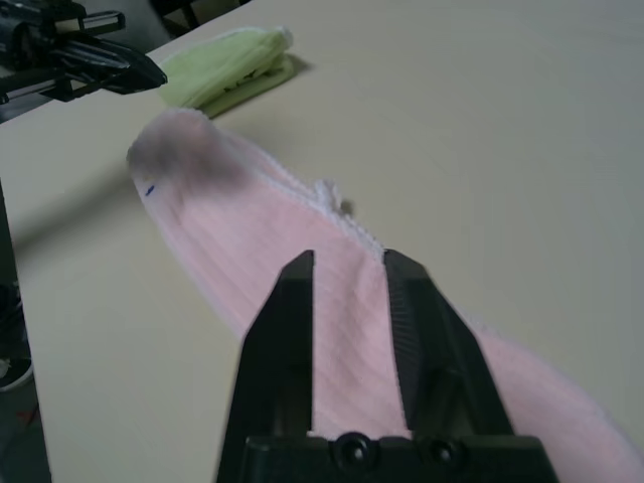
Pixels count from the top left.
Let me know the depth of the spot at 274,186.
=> ~35.0 cm
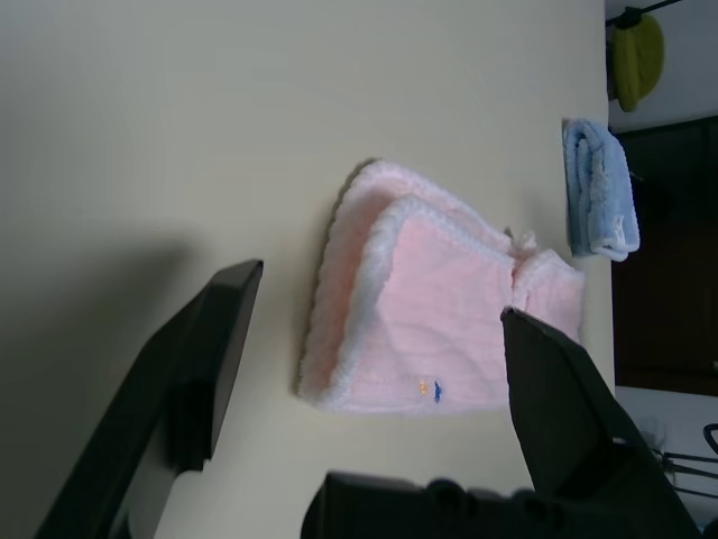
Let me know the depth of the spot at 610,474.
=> ~8.0 cm
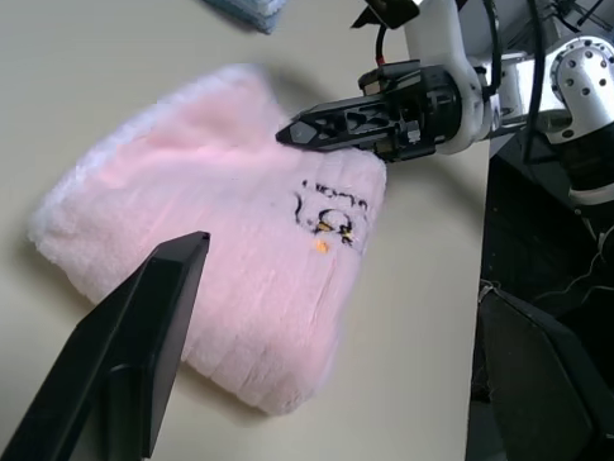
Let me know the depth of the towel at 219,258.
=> ~21.6 cm
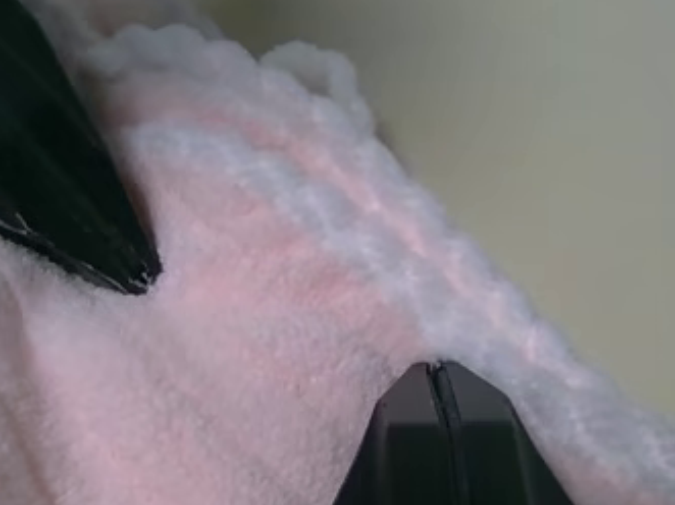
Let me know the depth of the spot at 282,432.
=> ~13.4 cm
